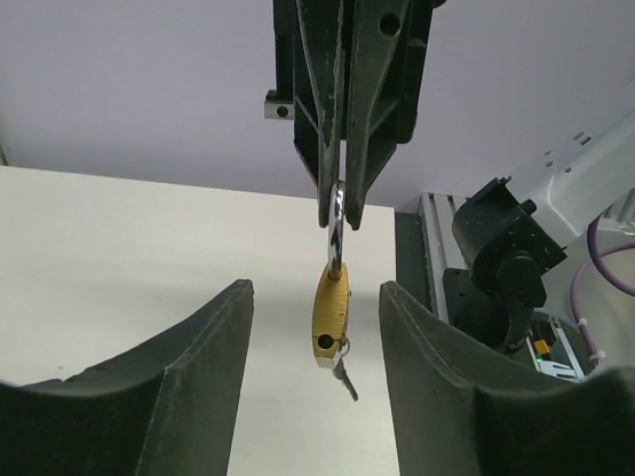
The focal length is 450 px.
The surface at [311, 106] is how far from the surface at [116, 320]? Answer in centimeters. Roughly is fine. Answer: Somewhere around 34 cm.
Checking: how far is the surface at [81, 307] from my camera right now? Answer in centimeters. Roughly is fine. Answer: I'd say 45 cm.
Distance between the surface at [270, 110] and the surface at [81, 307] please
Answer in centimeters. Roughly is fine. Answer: About 34 cm, straight-line.
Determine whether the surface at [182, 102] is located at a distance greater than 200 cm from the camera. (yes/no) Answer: no
